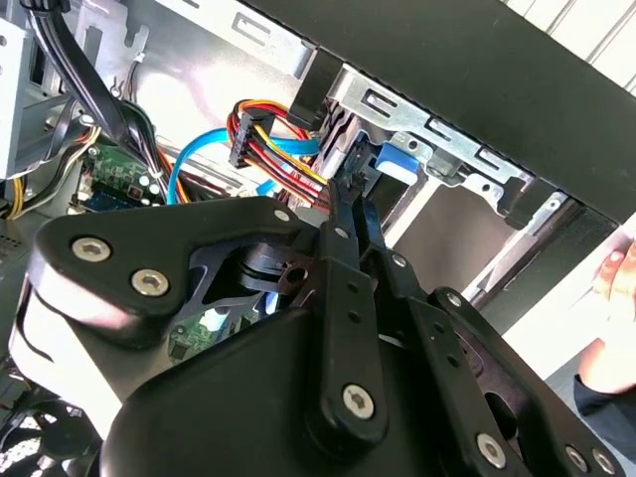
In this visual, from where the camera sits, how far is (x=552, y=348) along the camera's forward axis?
16.59 inches

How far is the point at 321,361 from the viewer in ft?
0.227

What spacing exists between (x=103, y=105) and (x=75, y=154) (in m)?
0.143

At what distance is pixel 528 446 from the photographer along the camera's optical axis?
0.085 m

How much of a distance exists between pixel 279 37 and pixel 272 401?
0.348ft

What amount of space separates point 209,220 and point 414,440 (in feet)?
0.212

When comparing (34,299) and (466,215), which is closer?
(34,299)

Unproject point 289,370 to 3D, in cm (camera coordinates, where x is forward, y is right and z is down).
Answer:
(7.3, -0.5, 2.5)

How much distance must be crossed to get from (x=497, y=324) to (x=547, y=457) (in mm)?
102

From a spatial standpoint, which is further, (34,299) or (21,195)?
(21,195)

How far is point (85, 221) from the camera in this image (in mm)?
77

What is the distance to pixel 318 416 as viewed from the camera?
0.201 feet

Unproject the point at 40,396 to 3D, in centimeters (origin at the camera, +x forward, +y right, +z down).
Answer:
(34.5, -24.5, 14.2)

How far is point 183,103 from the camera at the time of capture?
300mm

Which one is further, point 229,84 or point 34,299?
point 229,84

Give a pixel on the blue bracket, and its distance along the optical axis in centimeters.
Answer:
[397, 158], 15.1 centimeters

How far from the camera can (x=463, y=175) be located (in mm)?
158

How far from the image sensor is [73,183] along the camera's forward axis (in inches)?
12.72
